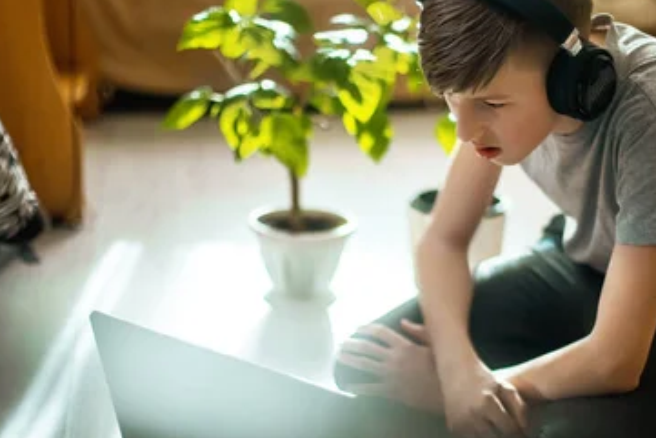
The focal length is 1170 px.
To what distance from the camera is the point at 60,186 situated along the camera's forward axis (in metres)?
2.10

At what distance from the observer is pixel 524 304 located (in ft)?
4.80

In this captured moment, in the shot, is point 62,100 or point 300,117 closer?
point 300,117

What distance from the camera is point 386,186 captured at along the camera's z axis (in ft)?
7.90

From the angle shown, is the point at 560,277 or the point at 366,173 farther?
the point at 366,173

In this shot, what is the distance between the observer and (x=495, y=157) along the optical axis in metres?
1.18

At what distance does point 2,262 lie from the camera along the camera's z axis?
6.49 feet

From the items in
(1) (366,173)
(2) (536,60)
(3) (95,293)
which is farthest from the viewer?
(1) (366,173)

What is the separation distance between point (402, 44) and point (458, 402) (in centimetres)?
60

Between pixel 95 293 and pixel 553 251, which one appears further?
pixel 95 293

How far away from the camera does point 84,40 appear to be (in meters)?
2.72

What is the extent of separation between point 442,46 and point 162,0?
5.78 feet

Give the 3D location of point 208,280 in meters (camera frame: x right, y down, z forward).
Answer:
(-0.20, 0.10, 1.95)

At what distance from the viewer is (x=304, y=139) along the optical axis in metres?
1.72

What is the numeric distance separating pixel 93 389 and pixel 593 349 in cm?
72

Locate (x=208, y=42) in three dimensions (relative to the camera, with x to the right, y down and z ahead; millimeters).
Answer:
(-166, -245, 1652)

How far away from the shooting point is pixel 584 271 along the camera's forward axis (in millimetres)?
1452

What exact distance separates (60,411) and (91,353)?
161mm

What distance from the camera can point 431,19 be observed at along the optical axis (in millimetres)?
1107

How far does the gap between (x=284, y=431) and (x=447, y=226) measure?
0.37 metres

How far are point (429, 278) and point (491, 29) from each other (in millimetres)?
413

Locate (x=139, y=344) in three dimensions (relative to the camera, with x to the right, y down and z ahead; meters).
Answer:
(-0.19, 0.12, 1.17)

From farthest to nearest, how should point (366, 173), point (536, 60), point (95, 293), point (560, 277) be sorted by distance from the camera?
1. point (366, 173)
2. point (95, 293)
3. point (560, 277)
4. point (536, 60)
